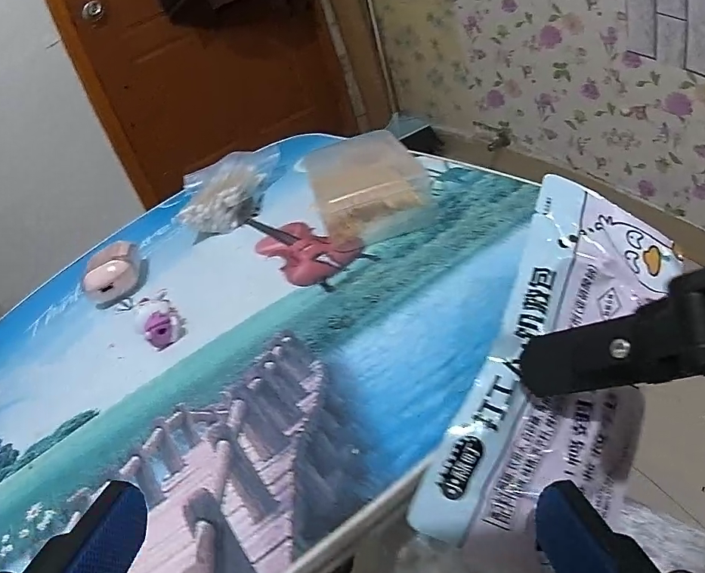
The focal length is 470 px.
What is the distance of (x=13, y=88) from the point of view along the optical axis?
3.666 ft

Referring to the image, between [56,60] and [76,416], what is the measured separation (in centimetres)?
151.2

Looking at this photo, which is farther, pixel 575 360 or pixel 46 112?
pixel 46 112

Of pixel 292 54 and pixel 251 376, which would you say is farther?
pixel 292 54

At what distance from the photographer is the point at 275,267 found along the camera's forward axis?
259 millimetres

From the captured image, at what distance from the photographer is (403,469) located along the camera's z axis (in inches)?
5.49

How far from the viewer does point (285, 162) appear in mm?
399

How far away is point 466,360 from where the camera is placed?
0.170 m

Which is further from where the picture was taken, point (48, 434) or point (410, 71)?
point (410, 71)

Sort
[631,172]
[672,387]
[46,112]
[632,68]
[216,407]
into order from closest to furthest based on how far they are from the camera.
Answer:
[216,407] < [672,387] < [632,68] < [631,172] < [46,112]

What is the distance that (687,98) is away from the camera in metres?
0.766

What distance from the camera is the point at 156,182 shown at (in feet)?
5.064

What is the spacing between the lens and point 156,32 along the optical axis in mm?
1314

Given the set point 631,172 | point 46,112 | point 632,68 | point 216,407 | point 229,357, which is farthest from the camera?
point 46,112

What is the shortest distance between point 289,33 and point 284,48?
61 millimetres

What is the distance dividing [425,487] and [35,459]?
0.195 metres

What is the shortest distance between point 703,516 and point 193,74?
1.829 meters

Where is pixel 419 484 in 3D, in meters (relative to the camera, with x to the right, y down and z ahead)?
(0.022, 0.062, 0.136)

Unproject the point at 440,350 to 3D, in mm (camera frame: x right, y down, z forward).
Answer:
(34, 24, 177)

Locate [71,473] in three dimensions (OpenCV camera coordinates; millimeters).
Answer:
(-129, 82, 172)

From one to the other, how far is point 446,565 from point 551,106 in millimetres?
1277

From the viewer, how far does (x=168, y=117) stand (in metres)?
1.472

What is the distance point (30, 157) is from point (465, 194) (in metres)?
1.553
